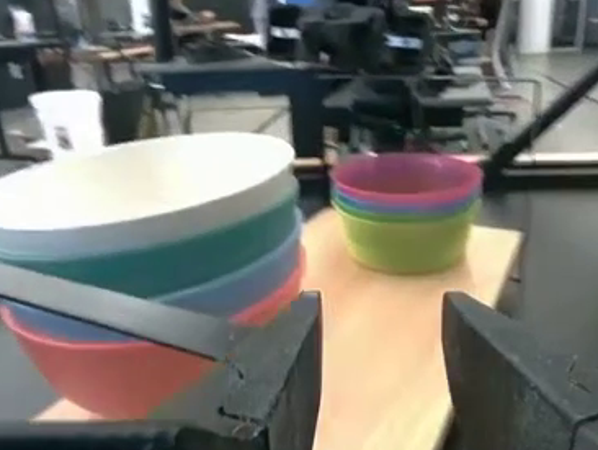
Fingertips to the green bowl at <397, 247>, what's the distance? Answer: About 0.304 m.
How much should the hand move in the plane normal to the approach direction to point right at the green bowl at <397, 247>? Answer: 0.038 m to the right / 0.104 m down.
